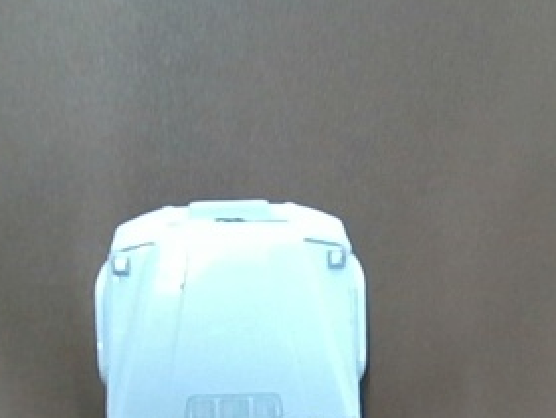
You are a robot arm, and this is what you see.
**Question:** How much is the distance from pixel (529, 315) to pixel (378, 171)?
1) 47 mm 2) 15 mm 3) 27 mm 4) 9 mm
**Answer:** 1) 47 mm

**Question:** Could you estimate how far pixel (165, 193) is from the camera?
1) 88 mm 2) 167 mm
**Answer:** 2) 167 mm

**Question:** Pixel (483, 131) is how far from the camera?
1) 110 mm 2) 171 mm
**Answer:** 2) 171 mm

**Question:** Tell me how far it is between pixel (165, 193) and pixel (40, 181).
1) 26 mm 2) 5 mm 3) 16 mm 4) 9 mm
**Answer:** 1) 26 mm

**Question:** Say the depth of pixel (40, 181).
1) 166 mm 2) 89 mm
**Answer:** 1) 166 mm

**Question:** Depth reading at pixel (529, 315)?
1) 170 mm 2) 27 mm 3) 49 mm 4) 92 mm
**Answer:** 1) 170 mm

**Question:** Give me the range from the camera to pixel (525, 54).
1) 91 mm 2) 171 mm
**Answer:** 2) 171 mm

